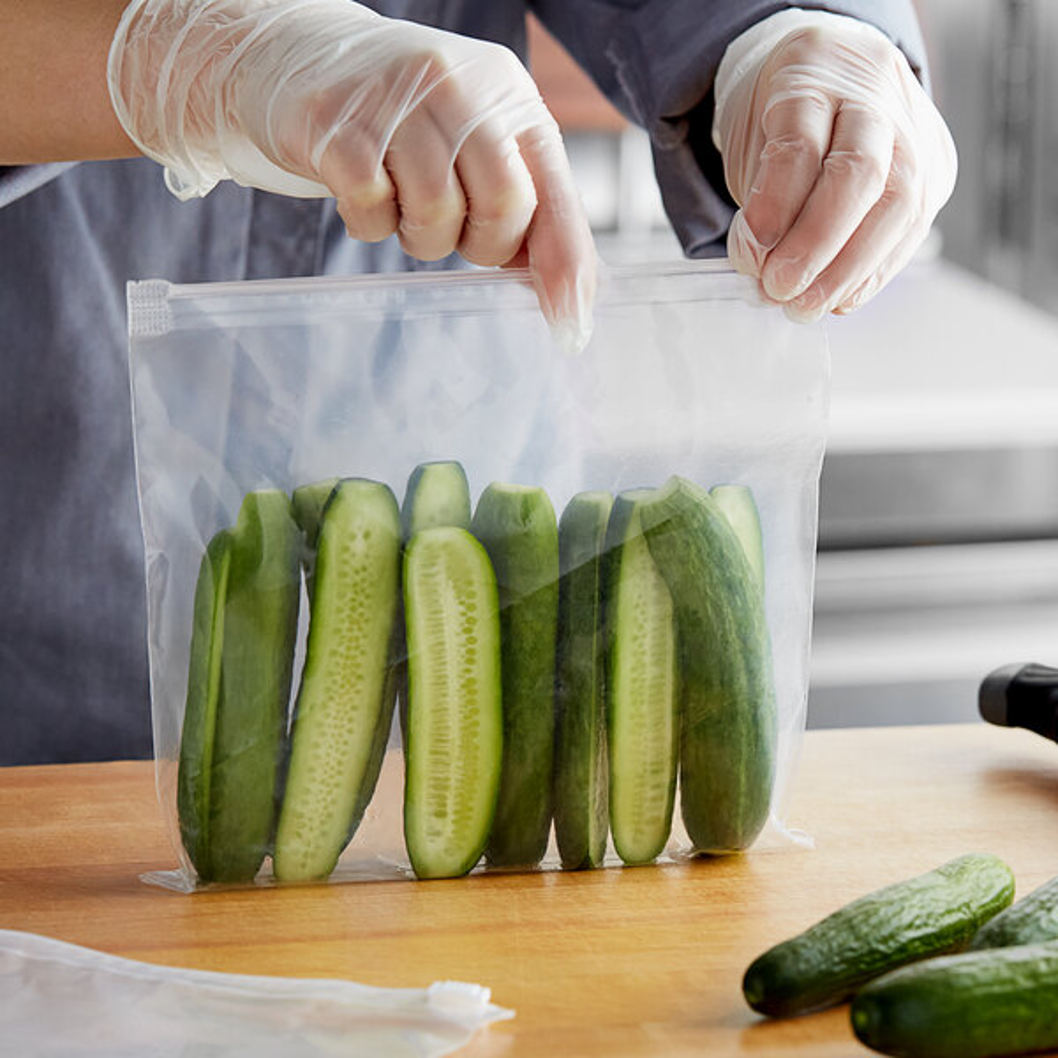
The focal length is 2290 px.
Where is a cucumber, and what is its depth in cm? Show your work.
Pixel: (341, 683)
Edges: (312, 877), (372, 482)
Apparent span = √((372 - 312)² + (877 - 482)²) = 400 px
Real span ≈ 11.5 cm
Depth = focal length · real span / apparent span = 2290 · 11.5 / 400 = 65.8 cm
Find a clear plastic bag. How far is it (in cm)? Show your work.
Pixel: (478, 417)
Edges: (140, 459), (822, 427)
Apparent span = √((822 - 140)² + (459 - 427)²) = 683 px
Real span ≈ 20.1 cm
Depth = focal length · real span / apparent span = 2290 · 20.1 / 683 = 67.4 cm
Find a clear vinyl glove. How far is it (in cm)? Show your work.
Pixel: (826, 157)
Edges: (812, 13), (843, 312)
Apparent span = √((843 - 812)² + (312 - 13)²) = 301 px
Real span ≈ 9.4 cm
Depth = focal length · real span / apparent span = 2290 · 9.4 / 301 = 71.5 cm
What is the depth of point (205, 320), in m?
0.665
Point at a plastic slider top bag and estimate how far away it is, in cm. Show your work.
Pixel: (473, 570)
Edges: (150, 591), (812, 549)
Apparent span = √((812 - 150)² + (591 - 549)²) = 663 px
Real span ≈ 19.3 cm
Depth = focal length · real span / apparent span = 2290 · 19.3 / 663 = 66.7 cm
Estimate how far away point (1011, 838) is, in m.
0.704
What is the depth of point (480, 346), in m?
0.673
